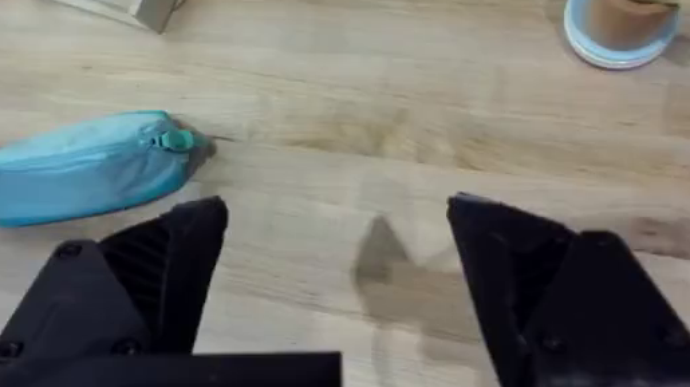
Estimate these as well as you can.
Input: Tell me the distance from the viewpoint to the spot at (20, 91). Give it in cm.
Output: 51.2
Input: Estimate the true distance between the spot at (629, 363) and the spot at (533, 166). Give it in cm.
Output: 30.7
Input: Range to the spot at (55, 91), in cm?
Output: 50.2
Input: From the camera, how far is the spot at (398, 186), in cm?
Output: 41.3
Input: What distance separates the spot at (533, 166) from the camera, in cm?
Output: 39.2
